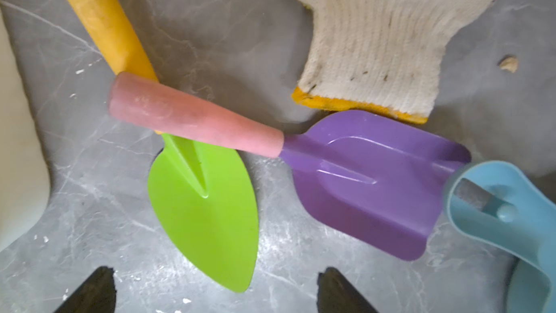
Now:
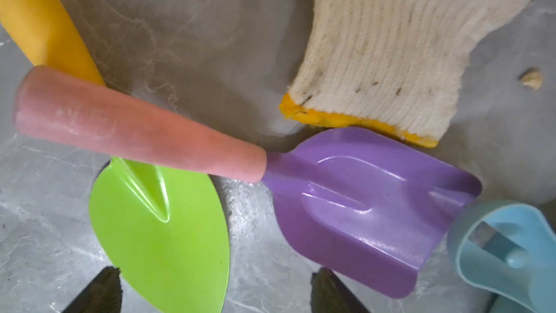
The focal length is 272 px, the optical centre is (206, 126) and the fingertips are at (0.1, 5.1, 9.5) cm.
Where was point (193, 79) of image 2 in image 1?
[225, 81]
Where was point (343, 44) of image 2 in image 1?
[337, 45]
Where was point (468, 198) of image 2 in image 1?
[460, 165]
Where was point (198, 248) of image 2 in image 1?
[233, 218]
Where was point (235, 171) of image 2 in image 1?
[259, 146]
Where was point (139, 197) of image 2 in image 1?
[185, 177]
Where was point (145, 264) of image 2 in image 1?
[192, 234]
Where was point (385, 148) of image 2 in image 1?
[383, 126]
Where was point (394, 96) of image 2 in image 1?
[383, 82]
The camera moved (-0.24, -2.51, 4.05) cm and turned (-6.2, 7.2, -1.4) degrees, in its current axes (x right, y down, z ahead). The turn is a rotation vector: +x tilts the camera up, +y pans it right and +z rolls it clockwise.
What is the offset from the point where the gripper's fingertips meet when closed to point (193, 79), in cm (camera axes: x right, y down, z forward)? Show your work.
Same point in image 1: (225, 81)
Lens distortion: small
With the camera's turn undone = (225, 81) rotated by (6.2, -7.2, 1.4) degrees = (192, 50)
Shift in y = 50 - 79 = -29 px
Pixels from centre = 50 - 126 = -76 px
Depth = (focal length * move down - pixels from centre * move ahead) / shift = (272 * (-2.51) - (-76) * 4.05) / (-29) = (-682.72 - (-307.8)) / (-29) = -374.92 / (-29) = 12.9 cm
Right of the camera = (x - centre x) * depth / focal length = (193 - 206) * 12.9 / 272 = -0.6 cm
Down from the camera = (y - centre y) * depth / focal length = (79 - 126) * 12.9 / 272 = -2.2 cm
From the fingertips = (right, down, depth) - fingertips = (-0.6, -2.2, 12.9) - (0.1, 5.1, 9.5) = (-0.7, -7.3, 3.4) cm
Between the fingers? no
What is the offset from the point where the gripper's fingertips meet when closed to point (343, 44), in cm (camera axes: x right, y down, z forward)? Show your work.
Same point in image 1: (337, 45)
Lens distortion: small
With the camera's turn undone = (337, 45) rotated by (6.2, -7.2, 1.4) degrees = (303, 20)
Shift in x = 303 - 343 = -40 px
Pixels from centre = 303 - 206 = 97 px
Depth = (focal length * move right - pixels from centre * move ahead) / shift = (272 * (-0.24) - 97 * 4.05) / (-40) = (-65.28 - 392.85) / (-40) = -458.13 / (-40) = 11.5 cm
Right of the camera ≈ 5.8 cm
Down from the camera ≈ -3.2 cm
From the fingertips = (right, down, depth) - fingertips = (5.8, -3.2, 11.5) - (0.1, 5.1, 9.5) = (5.7, -8.3, 2.0) cm
Between the fingers? no
